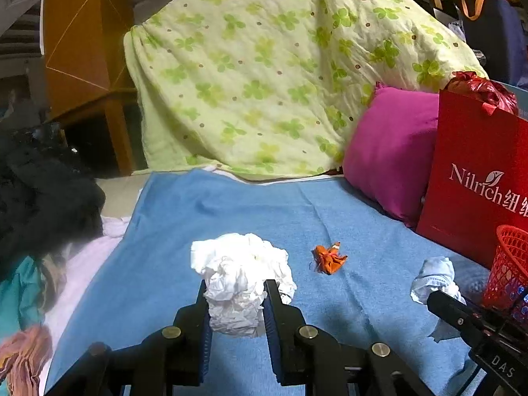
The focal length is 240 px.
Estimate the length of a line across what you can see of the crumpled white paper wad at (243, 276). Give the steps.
Real size ≈ 5.3 cm
Opposite edges: (231, 232), (259, 335)
Apparent size = √((259 - 231)² + (335 - 232)²) = 107 px
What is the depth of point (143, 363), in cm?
6.2
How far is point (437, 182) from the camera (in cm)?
34.3
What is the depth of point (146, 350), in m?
0.07
